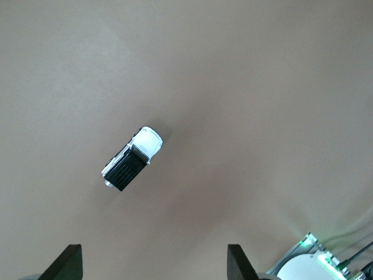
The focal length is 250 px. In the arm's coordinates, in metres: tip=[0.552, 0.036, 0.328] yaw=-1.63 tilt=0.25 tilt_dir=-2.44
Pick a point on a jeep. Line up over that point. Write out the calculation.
Jeep: at (131, 160)
Going straight down, the gripper lands at: (135, 147)
Error right in the image ~ -0.009 m
Error up in the image ~ -0.021 m
Image right, in the arm's axes = (cos(yaw), sin(yaw)) = (cos(-1.63), sin(-1.63)) = (-0.059, -0.998)
Image up, in the arm's axes = (-sin(yaw), cos(yaw)) = (0.998, -0.059)
Move = error right * image right + error up * image up = -0.009 * (-0.059, -0.998) + (-0.021) * (0.998, -0.059) = (-0.020, 0.010) m
Target = tip + move = (0.552, 0.036) + (-0.020, 0.010) = (0.532, 0.046) m
Length of the move = sqrt((-0.020)**2 + 0.010**2) = 0.022 m
Lined up already (within 0.02 m)? 0.022 >= 0.02, so no
